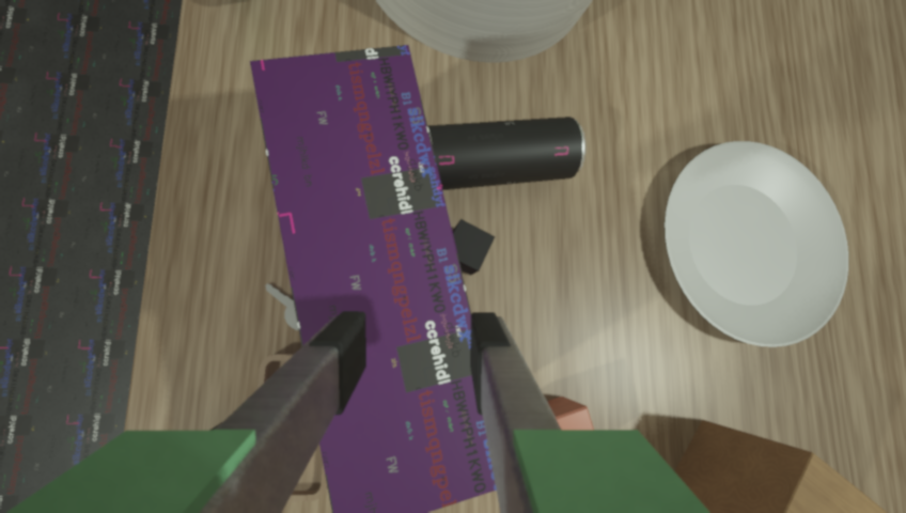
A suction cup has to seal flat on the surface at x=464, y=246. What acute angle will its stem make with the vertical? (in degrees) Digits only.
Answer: 0
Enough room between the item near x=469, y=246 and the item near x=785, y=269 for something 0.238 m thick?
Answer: No.
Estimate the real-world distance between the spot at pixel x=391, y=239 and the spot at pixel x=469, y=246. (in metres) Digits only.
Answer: 0.130
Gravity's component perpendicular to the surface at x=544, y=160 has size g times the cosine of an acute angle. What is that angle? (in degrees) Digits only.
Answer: 40
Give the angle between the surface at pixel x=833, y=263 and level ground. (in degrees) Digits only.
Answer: 28
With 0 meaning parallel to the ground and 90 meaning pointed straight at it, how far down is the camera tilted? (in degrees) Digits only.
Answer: 77
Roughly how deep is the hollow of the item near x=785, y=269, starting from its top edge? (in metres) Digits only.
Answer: 0.018
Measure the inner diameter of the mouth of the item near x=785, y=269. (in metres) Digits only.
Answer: 0.192
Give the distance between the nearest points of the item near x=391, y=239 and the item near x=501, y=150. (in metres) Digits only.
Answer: 0.012
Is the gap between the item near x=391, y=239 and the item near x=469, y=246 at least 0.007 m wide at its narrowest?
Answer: Yes.
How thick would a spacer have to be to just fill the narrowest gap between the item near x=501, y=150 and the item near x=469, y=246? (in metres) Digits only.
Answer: 0.027
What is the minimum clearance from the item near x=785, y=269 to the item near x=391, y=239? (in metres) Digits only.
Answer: 0.214
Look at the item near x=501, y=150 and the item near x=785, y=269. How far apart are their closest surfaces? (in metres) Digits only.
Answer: 0.092
